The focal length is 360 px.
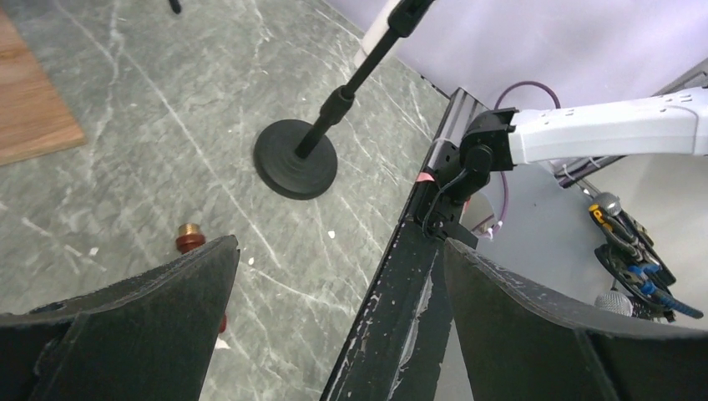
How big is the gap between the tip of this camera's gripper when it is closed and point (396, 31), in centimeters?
19.1

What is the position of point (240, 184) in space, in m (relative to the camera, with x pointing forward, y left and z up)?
(0.425, 0.133, 0.022)

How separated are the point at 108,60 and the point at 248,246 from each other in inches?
11.01

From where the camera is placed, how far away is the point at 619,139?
1.263 feet

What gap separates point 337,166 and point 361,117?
0.118 m

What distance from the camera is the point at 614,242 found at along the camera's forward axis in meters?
0.700

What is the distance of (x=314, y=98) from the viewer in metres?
0.551

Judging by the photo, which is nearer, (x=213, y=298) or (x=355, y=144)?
(x=213, y=298)

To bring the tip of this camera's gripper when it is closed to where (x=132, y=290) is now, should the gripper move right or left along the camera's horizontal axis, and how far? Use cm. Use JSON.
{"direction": "left", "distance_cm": 4.9}

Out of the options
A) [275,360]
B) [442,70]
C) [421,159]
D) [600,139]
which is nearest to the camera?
[275,360]

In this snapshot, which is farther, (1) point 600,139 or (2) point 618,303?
(2) point 618,303

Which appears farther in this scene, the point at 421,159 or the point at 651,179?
the point at 651,179

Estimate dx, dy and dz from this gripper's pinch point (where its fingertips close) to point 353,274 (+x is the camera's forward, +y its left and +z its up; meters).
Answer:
(0.290, -0.007, -0.070)

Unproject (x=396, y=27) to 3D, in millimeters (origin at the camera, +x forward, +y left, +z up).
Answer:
(263, -32, 128)

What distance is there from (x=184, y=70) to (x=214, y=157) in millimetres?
135

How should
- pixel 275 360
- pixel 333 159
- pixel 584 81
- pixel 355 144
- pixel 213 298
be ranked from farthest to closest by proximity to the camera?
pixel 584 81
pixel 355 144
pixel 333 159
pixel 275 360
pixel 213 298

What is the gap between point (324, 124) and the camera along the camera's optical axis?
390 millimetres

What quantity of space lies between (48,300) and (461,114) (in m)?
0.681

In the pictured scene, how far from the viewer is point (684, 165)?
2.798 feet

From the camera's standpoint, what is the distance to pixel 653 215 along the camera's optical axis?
958mm

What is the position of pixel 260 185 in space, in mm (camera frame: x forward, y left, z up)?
(437, 112, 22)

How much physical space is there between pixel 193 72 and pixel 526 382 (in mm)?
509

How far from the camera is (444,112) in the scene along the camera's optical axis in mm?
701

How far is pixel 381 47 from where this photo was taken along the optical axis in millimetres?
288

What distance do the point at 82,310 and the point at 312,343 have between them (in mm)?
329

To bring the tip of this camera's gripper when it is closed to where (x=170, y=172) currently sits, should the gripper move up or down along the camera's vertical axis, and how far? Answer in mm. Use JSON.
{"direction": "up", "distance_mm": 51}

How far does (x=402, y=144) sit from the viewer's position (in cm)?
59.6
